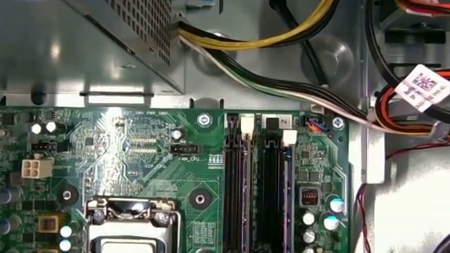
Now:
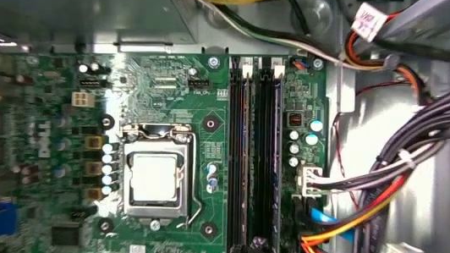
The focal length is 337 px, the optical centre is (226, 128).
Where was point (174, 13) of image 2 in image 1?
[145, 69]
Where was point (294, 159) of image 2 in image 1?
[309, 250]
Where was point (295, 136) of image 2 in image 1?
[310, 220]
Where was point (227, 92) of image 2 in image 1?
[221, 159]
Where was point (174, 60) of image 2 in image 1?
[154, 117]
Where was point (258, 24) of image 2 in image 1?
[261, 70]
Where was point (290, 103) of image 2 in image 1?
[302, 173]
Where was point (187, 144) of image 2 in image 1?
[169, 226]
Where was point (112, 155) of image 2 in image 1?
[72, 238]
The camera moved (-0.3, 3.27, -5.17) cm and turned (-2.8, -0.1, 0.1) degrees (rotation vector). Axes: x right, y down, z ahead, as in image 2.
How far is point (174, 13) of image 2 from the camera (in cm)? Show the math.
In image 1: (145, 69)
Lens distortion: small
Corrected for the turn = (145, 69) rotated by (2.8, 0.1, -0.1) degrees = (145, 52)
Shift in y = 52 - 13 = 39 px
Pixels from centre = 52 - 128 = -76 px
Depth = (focal length * move down - pixels from centre * move ahead) / shift = (337 * 3.27 - (-76) * (-5.17)) / 39 = (1101.99 - 392.92) / 39 = 709.07 / 39 = 18.2 cm
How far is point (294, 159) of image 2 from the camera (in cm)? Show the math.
In image 1: (309, 250)
Lens distortion: small
Corrected for the turn = (309, 250) rotated by (2.8, 0.1, -0.1) degrees = (308, 232)
Shift in y = 232 - 159 = 73 px
Pixels from centre = 232 - 128 = 104 px
Depth = (focal length * move down - pixels from centre * move ahead) / shift = (337 * 3.27 - 104 * (-5.17)) / 73 = (1101.99 - (-537.68)) / 73 = 1639.67 / 73 = 22.5 cm
